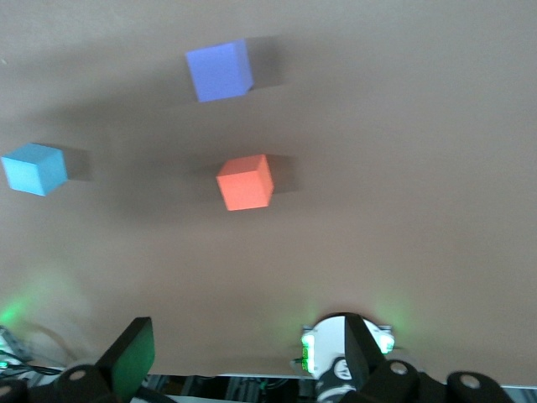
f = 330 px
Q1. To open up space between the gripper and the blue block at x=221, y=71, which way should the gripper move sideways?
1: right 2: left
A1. 1

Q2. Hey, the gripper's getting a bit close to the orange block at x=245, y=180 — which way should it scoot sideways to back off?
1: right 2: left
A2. 1

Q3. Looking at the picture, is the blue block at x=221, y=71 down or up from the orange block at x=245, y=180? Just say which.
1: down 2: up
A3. 2

